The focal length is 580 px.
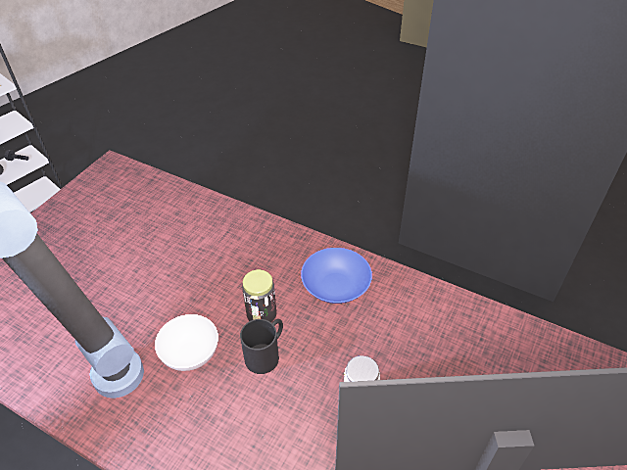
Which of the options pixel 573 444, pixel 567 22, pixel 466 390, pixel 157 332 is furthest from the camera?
pixel 567 22

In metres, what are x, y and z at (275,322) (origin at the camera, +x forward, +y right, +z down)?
(1.274, -0.084, 0.194)

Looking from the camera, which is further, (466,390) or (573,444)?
(573,444)

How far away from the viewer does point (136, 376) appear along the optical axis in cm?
124.5

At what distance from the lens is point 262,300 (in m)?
1.29

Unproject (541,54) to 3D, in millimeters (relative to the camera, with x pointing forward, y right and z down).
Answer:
(1838, 717, -569)

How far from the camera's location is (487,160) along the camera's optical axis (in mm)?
2196

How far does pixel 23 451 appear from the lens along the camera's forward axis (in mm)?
2068

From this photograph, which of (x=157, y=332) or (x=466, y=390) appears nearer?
(x=466, y=390)

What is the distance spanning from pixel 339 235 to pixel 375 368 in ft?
5.37

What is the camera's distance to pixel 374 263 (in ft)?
4.93

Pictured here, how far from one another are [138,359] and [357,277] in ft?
1.83

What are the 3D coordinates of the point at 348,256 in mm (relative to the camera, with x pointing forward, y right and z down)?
(1478, 88, 54)

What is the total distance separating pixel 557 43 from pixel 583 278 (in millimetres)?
1210

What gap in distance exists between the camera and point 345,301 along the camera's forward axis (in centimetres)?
136.4

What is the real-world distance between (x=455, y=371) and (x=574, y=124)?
3.557 ft

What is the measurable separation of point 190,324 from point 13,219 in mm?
579

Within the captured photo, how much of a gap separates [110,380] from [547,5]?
5.212ft

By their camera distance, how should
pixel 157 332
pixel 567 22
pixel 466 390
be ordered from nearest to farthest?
pixel 466 390 < pixel 157 332 < pixel 567 22

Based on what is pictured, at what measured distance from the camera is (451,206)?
7.986ft

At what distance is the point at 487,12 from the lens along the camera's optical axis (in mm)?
1833

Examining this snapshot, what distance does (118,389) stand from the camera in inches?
48.17
